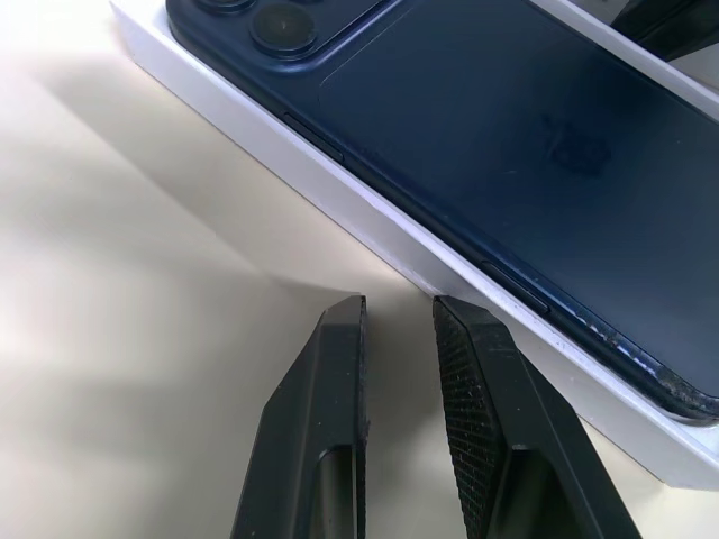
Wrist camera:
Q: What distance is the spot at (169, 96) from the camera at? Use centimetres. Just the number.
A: 12
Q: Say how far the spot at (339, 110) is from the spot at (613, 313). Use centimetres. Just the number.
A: 7
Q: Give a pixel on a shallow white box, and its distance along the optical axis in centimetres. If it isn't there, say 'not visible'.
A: (371, 225), 10 centimetres
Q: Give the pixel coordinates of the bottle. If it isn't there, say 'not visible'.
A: not visible
